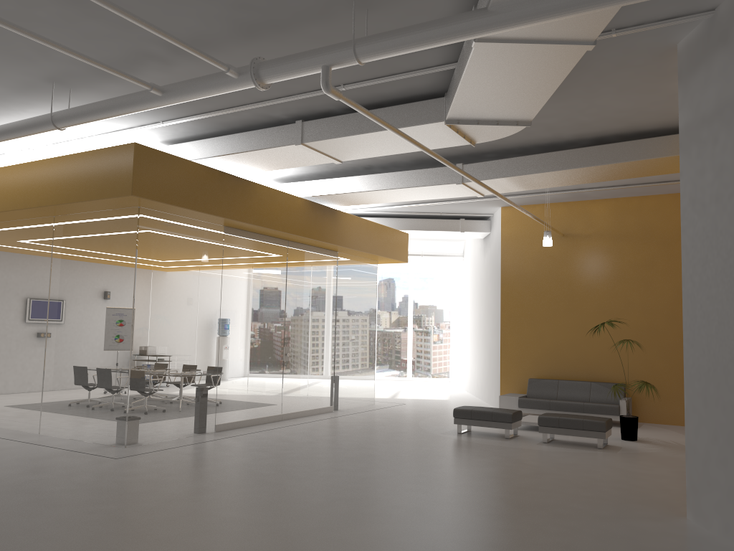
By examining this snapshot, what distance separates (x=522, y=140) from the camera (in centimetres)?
938

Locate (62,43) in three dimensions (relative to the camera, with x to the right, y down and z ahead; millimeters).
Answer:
(-3129, -2384, 6537)

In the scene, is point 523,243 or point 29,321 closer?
point 29,321

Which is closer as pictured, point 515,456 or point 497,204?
point 515,456

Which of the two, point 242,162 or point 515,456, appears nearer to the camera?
point 515,456

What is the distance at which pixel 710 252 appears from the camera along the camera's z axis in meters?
5.52

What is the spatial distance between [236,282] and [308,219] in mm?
1852

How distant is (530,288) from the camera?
13770 millimetres

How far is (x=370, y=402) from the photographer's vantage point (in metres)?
14.3

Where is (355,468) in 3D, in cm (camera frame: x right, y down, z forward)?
(-14, 231, 762)

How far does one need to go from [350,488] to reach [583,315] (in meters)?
8.18

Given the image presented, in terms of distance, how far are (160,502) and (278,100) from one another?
4.81 metres

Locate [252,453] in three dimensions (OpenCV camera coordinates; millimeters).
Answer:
(-1501, 2339, 8346)

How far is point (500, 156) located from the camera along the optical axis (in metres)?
10.2

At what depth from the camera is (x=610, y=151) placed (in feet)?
29.4

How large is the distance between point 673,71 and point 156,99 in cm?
553

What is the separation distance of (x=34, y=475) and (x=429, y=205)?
9.69 m

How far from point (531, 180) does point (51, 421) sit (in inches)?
317

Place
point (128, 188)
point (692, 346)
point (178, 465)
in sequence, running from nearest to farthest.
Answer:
point (692, 346), point (178, 465), point (128, 188)

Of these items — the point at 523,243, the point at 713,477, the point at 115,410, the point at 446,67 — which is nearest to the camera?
the point at 713,477

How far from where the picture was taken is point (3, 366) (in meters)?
10.0

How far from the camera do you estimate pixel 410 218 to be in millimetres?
15418

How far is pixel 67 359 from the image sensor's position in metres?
9.28
